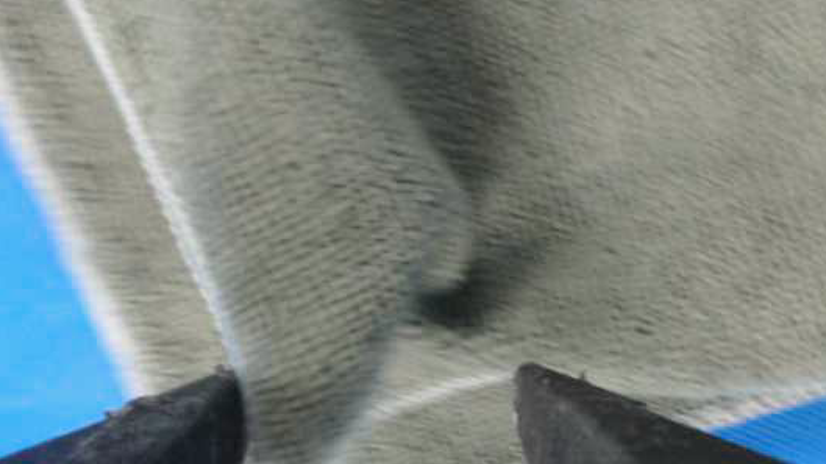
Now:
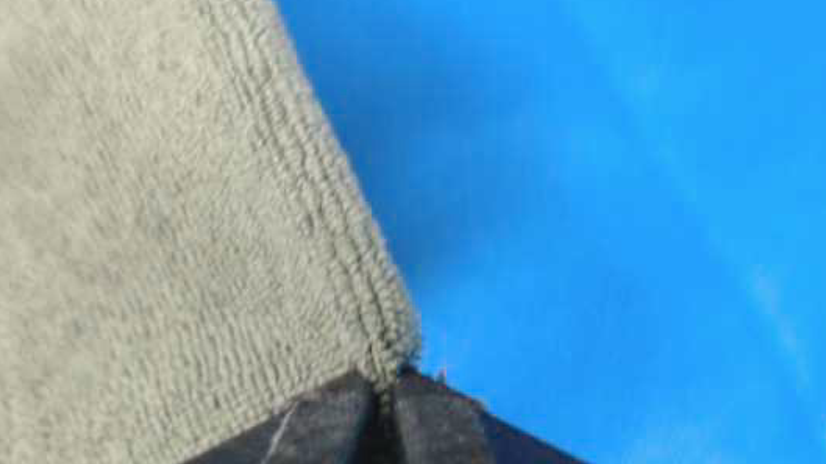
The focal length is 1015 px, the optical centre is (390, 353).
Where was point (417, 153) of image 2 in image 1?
out of view
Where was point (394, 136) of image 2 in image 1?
out of view
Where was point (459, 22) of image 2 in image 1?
out of view
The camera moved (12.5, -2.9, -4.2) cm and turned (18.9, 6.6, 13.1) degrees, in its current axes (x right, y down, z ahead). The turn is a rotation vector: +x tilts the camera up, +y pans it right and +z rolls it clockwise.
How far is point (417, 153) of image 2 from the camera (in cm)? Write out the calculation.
Match in image 1: out of view, so can't triangulate
Depth ≈ 23.7 cm
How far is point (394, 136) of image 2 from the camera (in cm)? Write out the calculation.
Match in image 1: out of view, so can't triangulate
Depth ≈ 23.6 cm
